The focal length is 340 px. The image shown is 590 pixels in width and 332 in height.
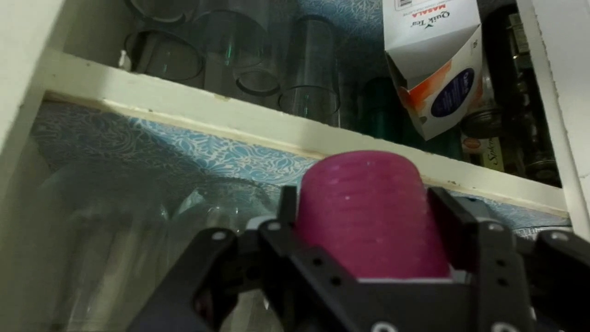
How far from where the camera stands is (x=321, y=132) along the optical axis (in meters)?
0.218

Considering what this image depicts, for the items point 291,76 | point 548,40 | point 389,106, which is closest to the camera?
point 548,40

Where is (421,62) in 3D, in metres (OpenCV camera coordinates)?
(0.142, -0.119, 0.385)

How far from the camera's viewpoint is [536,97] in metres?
0.409

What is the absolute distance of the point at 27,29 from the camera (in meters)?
0.145

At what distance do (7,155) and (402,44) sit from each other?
0.354m

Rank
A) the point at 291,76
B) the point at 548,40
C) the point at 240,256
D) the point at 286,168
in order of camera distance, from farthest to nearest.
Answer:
the point at 291,76, the point at 548,40, the point at 286,168, the point at 240,256

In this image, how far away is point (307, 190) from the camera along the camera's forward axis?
0.156m

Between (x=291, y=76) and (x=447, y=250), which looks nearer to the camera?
(x=447, y=250)

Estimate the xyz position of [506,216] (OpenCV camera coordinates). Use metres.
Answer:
(0.191, 0.045, 0.309)

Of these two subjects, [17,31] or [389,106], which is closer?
[17,31]

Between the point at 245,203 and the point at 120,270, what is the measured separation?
0.106m

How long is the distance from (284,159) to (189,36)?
0.713ft

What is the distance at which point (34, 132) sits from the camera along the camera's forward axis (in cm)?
20.4

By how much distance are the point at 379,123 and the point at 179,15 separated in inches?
14.59

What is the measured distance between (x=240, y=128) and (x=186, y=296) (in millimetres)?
123

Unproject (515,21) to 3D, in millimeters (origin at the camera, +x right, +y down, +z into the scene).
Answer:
(290, -194, 450)

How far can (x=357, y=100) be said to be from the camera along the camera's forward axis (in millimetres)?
627

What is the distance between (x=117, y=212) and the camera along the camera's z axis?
255mm

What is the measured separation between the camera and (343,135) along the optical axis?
225 millimetres

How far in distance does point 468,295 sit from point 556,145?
11.84 inches

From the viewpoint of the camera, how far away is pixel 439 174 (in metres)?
0.253

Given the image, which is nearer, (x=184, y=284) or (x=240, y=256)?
(x=184, y=284)
